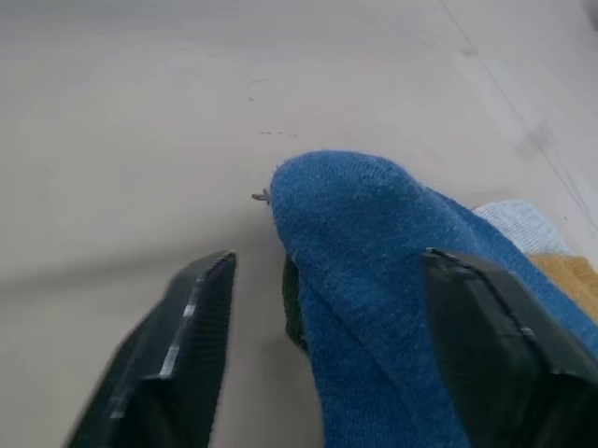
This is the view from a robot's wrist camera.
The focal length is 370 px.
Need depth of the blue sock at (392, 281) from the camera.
10.8 centimeters
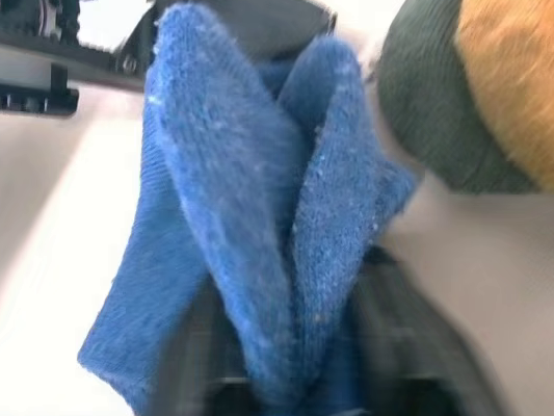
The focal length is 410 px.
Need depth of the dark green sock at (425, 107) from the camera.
9.9 centimeters
